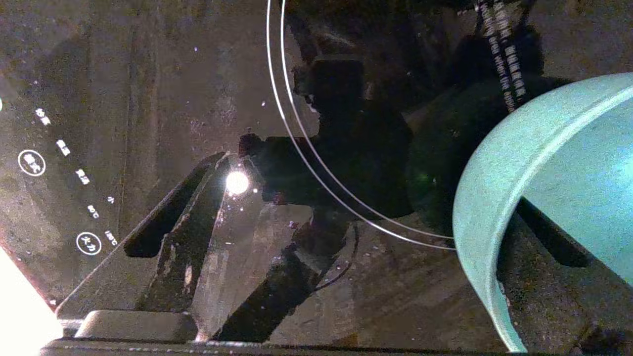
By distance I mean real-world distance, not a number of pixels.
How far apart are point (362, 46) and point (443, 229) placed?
9.1cm

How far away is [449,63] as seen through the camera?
5.10 inches

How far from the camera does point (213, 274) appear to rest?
0.165m

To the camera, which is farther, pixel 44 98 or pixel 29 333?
pixel 29 333

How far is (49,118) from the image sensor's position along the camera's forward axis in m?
0.141

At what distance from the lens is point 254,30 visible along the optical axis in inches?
5.06

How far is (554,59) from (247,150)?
5.19 inches

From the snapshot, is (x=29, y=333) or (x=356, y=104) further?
(x=29, y=333)

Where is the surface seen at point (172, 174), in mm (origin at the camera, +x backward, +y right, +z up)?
(-148, -67, 3)

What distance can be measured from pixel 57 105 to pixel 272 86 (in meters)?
0.095

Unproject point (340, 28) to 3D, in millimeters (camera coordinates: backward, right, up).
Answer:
(-127, 9, 60)

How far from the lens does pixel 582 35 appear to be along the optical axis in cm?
12.5

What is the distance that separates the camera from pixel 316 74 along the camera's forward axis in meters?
0.133

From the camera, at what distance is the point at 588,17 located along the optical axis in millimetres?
123

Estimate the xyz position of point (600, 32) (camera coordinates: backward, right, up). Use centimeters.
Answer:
(-12.5, 11.0, 5.8)

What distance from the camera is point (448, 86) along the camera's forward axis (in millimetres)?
133

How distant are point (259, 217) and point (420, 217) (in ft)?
0.249

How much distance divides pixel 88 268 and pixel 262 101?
0.419ft

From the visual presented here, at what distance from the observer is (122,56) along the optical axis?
0.133 meters
